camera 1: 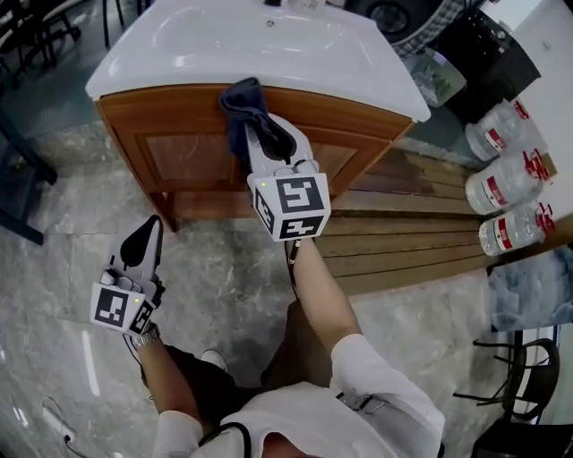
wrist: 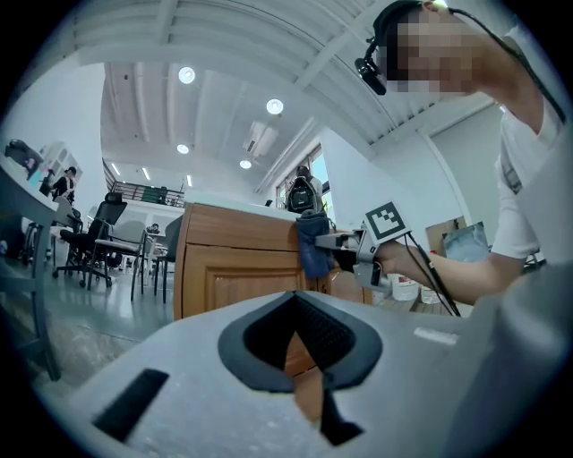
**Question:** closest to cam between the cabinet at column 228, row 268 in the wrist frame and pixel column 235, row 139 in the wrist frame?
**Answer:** the cabinet at column 228, row 268 in the wrist frame

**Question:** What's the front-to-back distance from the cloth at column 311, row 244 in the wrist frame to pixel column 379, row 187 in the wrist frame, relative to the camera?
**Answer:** 77.0 in

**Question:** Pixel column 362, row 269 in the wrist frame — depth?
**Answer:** 9.0 in

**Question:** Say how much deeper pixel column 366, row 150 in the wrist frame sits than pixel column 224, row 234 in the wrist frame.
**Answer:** 78.5 in

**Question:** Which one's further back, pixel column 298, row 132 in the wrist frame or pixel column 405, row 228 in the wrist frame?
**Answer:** pixel column 298, row 132 in the wrist frame

